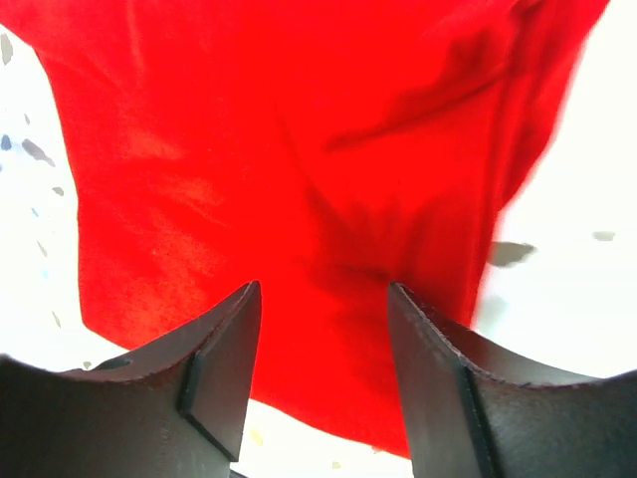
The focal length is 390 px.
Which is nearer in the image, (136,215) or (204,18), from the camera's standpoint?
(204,18)

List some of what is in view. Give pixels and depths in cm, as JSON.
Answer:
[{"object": "cloth", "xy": [321, 291], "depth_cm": 17.8}]

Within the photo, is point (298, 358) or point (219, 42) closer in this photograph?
point (219, 42)

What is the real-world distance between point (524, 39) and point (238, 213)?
0.415 ft

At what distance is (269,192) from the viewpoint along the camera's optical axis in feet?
0.551

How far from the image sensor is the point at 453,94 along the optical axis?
123 millimetres

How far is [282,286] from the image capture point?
18.6cm

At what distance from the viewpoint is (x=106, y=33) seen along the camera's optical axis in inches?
6.63

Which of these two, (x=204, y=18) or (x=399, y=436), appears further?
(x=399, y=436)

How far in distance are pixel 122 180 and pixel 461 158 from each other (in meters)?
0.166

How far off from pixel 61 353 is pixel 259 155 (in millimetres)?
314

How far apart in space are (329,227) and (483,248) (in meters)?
0.060

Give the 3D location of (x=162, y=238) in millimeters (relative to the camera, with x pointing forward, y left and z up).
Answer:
(203, 85, 3)

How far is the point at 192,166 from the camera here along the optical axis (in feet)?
0.586

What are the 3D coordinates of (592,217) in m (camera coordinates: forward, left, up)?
(0.131, -0.090, 0.009)

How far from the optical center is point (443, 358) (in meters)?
0.081

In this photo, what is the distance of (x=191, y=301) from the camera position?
210 mm

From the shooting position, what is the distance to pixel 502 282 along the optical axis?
15.3 cm
